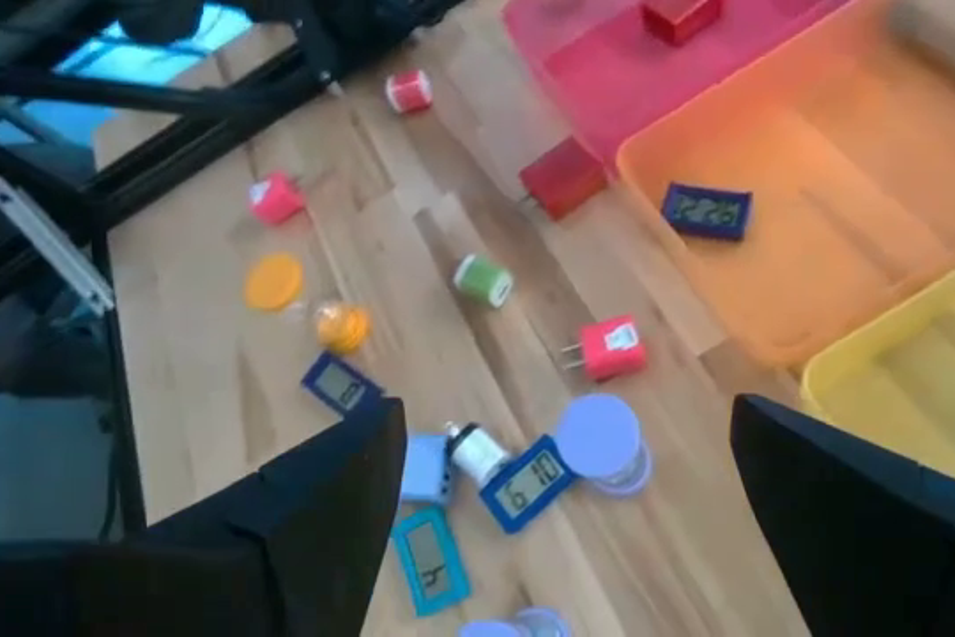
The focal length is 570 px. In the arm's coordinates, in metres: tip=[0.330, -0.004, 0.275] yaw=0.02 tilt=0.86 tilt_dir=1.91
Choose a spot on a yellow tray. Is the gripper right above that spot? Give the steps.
Yellow tray: pixel (948, 381)
Where the gripper would land: (697, 535)
Gap right in the image ≈ 0.159 m
Gap up in the image ≈ 0.085 m
Image right, in the arm's axes = (cos(yaw), sin(yaw)) = (cos(0.02), sin(0.02)) = (1.000, 0.020)
Image up, in the arm's axes = (-sin(yaw), cos(yaw)) = (-0.020, 1.000)
Move = gap right × image right + gap up × image up = 0.159 × (1.000, 0.020) + 0.085 × (-0.020, 1.000) = (0.157, 0.088) m
Goal = tip + move = (0.330, -0.004) + (0.157, 0.088) = (0.487, 0.084) m
Length of the move = √(0.157² + 0.088²) = 0.180 m
Lined up (within 0.02 m)? 0.180 ≥ 0.02, so no
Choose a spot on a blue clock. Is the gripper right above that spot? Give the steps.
Blue clock: pixel (536, 476)
Where the gripper would land: (697, 535)
Gap right in the image ≈ -0.099 m
Gap up in the image ≈ 0.038 m
Image right, in the arm's axes = (cos(yaw), sin(yaw)) = (cos(0.02), sin(0.02)) = (1.000, 0.020)
Image up, in the arm's axes = (-sin(yaw), cos(yaw)) = (-0.020, 1.000)
Move = gap right × image right + gap up × image up = -0.099 × (1.000, 0.020) + 0.038 × (-0.020, 1.000) = (-0.100, 0.036) m
Goal = tip + move = (0.330, -0.004) + (-0.100, 0.036) = (0.230, 0.032) m
Length of the move = √((-0.100)² + 0.036²) = 0.106 m
Lined up (within 0.02 m)? 0.106 ≥ 0.02, so no
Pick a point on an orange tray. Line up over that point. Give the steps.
Orange tray: pixel (893, 174)
Where the gripper would land: (697, 535)
Gap right in the image ≈ 0.165 m
Gap up in the image ≈ 0.239 m
Image right, in the arm's axes = (cos(yaw), sin(yaw)) = (cos(0.02), sin(0.02)) = (1.000, 0.020)
Image up, in the arm's axes = (-sin(yaw), cos(yaw)) = (-0.020, 1.000)
Move = gap right × image right + gap up × image up = 0.165 × (1.000, 0.020) + 0.239 × (-0.020, 1.000) = (0.160, 0.242) m
Goal = tip + move = (0.330, -0.004) + (0.160, 0.242) = (0.490, 0.238) m
Length of the move = √(0.160² + 0.242²) = 0.290 m
Lined up before the move (within 0.02 m)? 0.290 ≥ 0.02, so no
